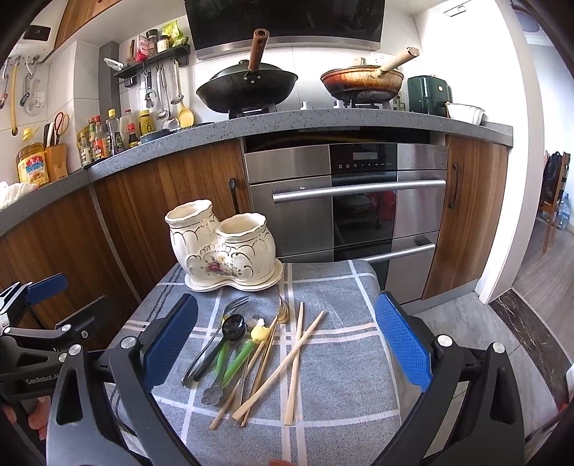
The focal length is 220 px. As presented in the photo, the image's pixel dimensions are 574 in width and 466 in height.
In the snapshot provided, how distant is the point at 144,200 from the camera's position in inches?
19.75

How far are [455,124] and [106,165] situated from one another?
97.6 cm

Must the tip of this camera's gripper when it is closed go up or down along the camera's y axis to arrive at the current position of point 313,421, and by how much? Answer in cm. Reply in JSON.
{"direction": "down", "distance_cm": 15.7}

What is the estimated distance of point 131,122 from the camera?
75.6 cm

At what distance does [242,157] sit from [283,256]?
0.287 m

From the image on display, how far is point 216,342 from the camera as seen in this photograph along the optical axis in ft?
0.916

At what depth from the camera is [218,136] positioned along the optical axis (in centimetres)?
43.0

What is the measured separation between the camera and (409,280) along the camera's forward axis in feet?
2.310

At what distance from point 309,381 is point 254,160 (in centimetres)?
45.1

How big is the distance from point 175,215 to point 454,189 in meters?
0.782

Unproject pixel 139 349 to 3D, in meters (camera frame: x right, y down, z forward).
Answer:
(-0.053, 0.042, 0.060)

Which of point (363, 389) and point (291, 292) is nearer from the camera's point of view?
point (363, 389)

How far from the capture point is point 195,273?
0.345 m

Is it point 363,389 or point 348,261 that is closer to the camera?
point 363,389

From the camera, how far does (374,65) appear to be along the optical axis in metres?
0.511

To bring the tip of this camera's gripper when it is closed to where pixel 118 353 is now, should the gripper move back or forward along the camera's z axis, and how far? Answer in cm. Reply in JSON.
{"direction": "back", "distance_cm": 7.6}

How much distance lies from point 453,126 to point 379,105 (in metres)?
0.312

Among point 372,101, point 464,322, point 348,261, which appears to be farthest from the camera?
point 464,322

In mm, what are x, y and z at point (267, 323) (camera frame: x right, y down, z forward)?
(-24, 130, 308)

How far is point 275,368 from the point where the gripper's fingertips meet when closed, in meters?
0.166

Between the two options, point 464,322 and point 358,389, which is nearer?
point 358,389

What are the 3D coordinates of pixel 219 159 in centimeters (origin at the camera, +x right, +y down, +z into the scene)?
(-15.3, -17.8, 48.1)

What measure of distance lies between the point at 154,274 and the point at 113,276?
0.146m

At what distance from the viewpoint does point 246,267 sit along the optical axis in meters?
0.329

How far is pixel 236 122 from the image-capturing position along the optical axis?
0.420m

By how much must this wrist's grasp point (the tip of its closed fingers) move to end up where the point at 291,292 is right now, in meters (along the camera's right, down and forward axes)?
(0.011, 0.060, 0.231)

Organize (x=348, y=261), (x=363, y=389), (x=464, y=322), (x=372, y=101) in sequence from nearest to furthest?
(x=363, y=389), (x=348, y=261), (x=372, y=101), (x=464, y=322)
